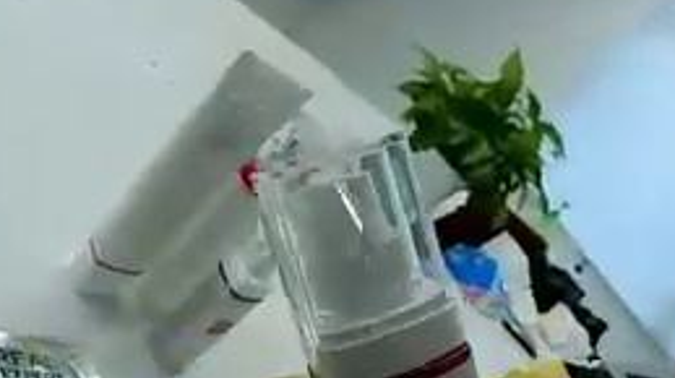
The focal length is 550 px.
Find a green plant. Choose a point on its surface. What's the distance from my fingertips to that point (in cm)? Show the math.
Where the fingertips would meet: at (382, 357), depth: about 12.4 cm
Green plant: at (483, 123), depth: about 107.7 cm
Ahead = object depth - fingertip depth = 107.7 - 12.4 = 95.3 cm
Right of the fingertips: about 18.0 cm
Down from the fingertips: about -9.3 cm
Total distance = sqrt(ahead^2 + right^2 + down^2) = sqrt(95.3^2 + 18.0^2 + (-9.3)^2) = 97.4 cm
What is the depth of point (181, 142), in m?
0.27
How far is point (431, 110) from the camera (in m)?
1.07
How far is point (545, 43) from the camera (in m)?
2.55
